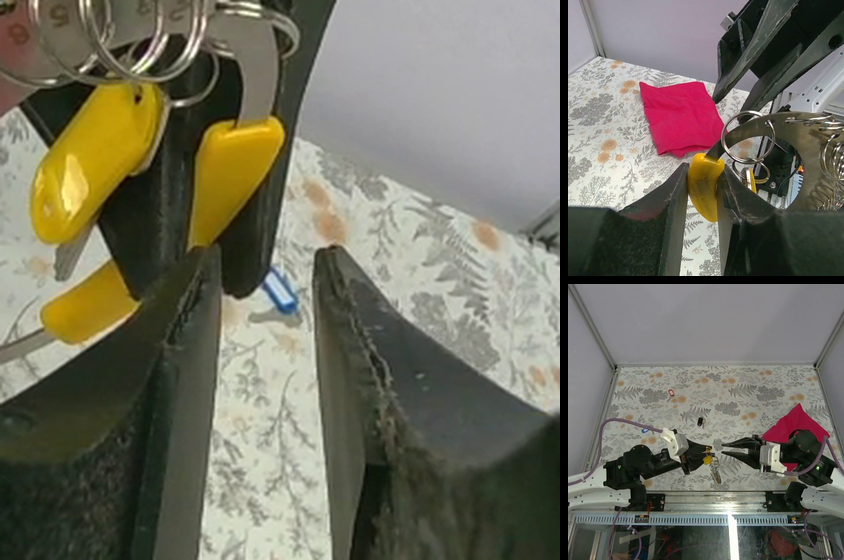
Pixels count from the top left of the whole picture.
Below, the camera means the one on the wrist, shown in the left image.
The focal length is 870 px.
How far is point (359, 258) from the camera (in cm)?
79.2
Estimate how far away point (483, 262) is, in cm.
91.1
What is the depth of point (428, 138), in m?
0.975
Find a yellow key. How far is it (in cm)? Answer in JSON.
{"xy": [96, 162], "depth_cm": 17.5}
